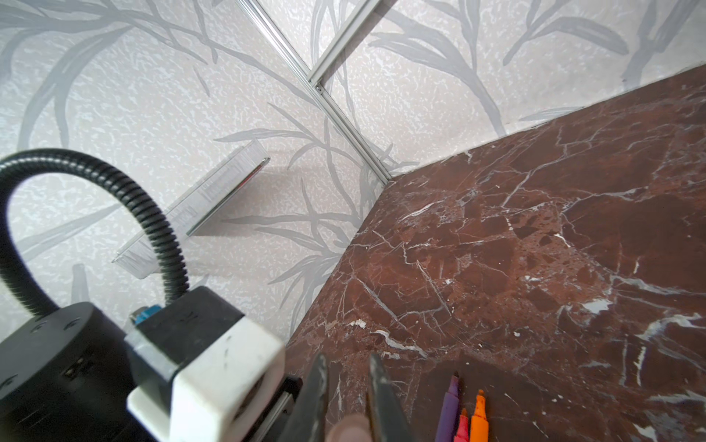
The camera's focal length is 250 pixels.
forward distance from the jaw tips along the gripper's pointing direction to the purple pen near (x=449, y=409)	4 inches
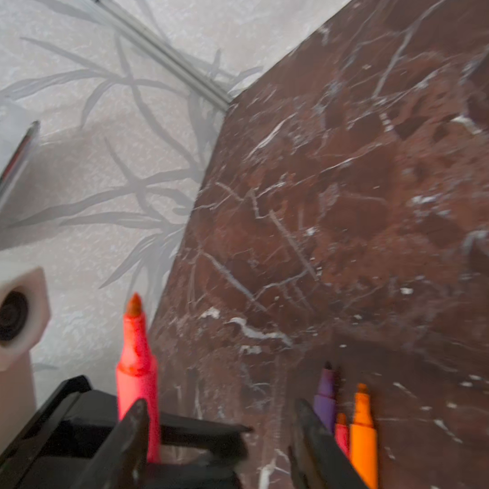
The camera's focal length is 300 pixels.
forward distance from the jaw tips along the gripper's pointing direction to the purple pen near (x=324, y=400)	4 inches
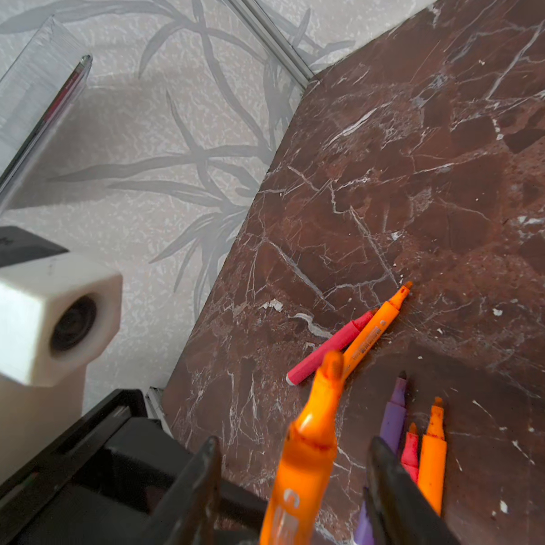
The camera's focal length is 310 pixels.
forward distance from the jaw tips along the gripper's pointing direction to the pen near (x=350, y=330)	7 inches
